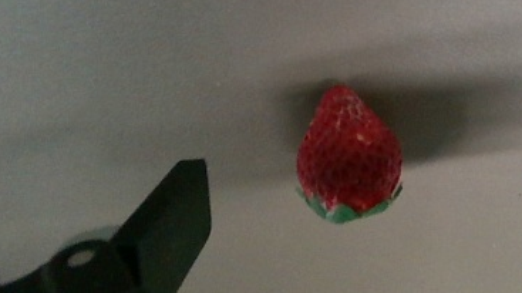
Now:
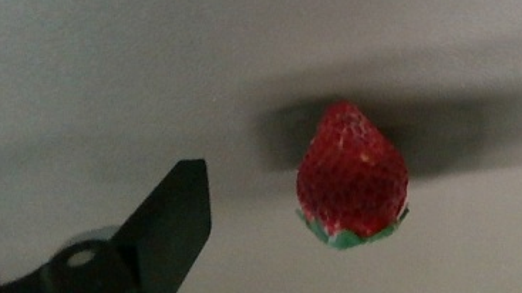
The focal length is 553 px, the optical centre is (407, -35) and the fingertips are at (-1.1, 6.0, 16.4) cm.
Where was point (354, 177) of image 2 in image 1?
[351, 155]
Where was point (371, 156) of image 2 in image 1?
[367, 136]
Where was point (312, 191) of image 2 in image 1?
[311, 169]
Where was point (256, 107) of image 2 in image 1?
[258, 91]
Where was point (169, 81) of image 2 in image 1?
[176, 67]
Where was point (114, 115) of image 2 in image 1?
[123, 100]
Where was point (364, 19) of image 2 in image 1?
[360, 7]
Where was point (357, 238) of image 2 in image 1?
[354, 212]
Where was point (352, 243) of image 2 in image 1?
[348, 218]
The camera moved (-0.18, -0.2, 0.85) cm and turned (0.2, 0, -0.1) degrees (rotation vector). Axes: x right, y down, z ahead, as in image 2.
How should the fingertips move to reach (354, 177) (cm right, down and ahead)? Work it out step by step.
Same point in image 1: (351, 155)
Lens distortion: small
With the camera's turn undone = (351, 155) rotated by (-0.2, 0, 0.1) degrees = (351, 157)
Parallax in y = 157 - 177 = -20 px
Pixels from centre = 157 - (-35) = 192 px
Depth = (focal length * move down - pixels from centre * move ahead) / parallax = (553 * (-0.2) - 192 * 0.85) / (-20) = (-110.6 - 163.2) / (-20) = -273.8 / (-20) = 13.7 cm
Right of the camera = (x - centre x) * depth / focal length = (354 - 407) * 13.7 / 553 = -1.3 cm
Down from the camera = (y - centre y) * depth / focal length = (177 - (-35)) * 13.7 / 553 = 5.3 cm
From the fingertips = (right, down, depth) - fingertips = (-1.3, 5.3, 13.7) - (-1.1, 6.0, 16.4) = (-0.2, -0.7, -2.7) cm
Is that point where the fingertips would close? maybe
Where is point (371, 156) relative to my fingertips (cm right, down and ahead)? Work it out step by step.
Same point in image 1: (367, 136)
Lens distortion: small
With the camera's turn undone = (367, 136) rotated by (-0.2, 0, 0.1) degrees = (367, 138)
Parallax in y = 138 - 156 = -18 px
Pixels from centre = 138 - (-35) = 173 px
Depth = (focal length * move down - pixels from centre * move ahead) / parallax = (553 * (-0.2) - 173 * 0.85) / (-18) = (-110.6 - 147.05) / (-18) = -257.65 / (-18) = 14.3 cm
Right of the camera = (x - centre x) * depth / focal length = (371 - 407) * 14.3 / 553 = -0.9 cm
Down from the camera = (y - centre y) * depth / focal length = (156 - (-35)) * 14.3 / 553 = 4.9 cm
From the fingertips = (right, down, depth) - fingertips = (-0.9, 4.9, 14.3) - (-1.1, 6.0, 16.4) = (0.2, -1.1, -2.1) cm
Is that point where the fingertips would close? maybe
